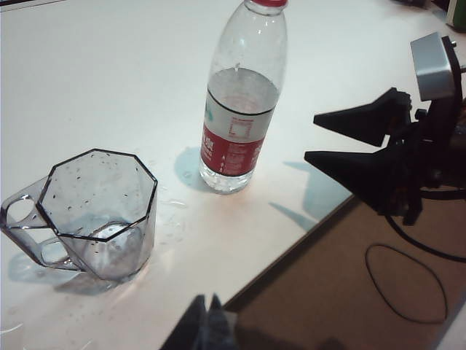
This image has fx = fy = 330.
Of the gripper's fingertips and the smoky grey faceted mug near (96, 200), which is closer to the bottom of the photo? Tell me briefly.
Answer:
The gripper's fingertips are closer to the bottom edge than the smoky grey faceted mug near (96, 200).
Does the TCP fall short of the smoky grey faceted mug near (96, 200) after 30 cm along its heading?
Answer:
Nope.
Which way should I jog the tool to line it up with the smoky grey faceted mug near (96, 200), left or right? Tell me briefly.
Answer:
Confirmed: left.
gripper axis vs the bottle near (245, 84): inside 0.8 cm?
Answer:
Nope.
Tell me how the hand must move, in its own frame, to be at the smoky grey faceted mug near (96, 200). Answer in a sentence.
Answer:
Move 12.0 cm to the left, 8.3 cm down and 18.3 cm forward.
